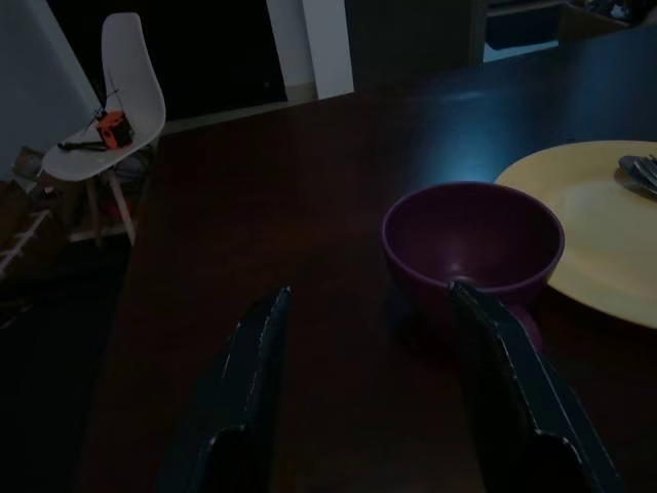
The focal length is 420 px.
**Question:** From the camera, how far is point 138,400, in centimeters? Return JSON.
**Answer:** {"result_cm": 25.4}

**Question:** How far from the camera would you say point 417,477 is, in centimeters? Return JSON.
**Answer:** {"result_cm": 19.6}

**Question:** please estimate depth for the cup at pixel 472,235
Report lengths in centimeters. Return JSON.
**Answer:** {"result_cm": 27.6}

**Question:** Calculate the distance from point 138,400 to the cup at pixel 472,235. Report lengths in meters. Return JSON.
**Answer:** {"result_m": 0.236}

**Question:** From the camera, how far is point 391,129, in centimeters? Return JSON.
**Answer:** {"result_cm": 48.0}

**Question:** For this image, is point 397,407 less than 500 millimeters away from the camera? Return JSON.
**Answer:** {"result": true}

